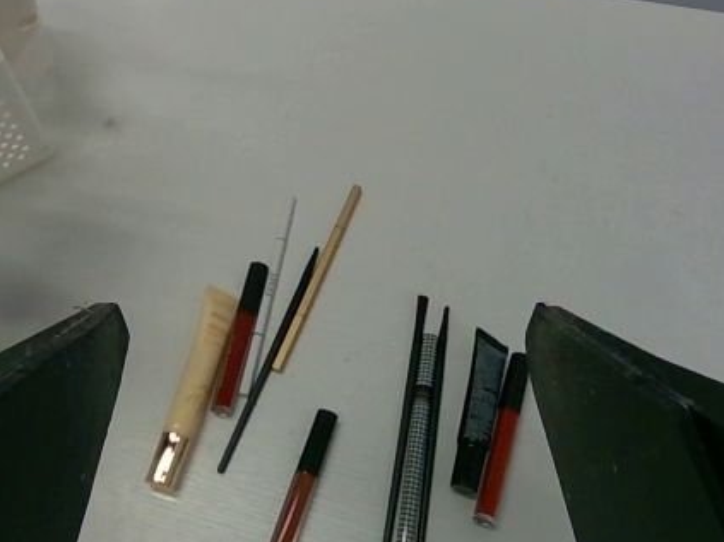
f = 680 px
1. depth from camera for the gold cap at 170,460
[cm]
38.2 cm.
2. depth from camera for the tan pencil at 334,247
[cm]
46.8 cm.
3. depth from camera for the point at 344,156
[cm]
51.2 cm.
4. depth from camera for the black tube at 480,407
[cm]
40.2 cm.
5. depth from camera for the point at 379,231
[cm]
47.8 cm.
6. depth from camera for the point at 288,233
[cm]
47.4 cm.
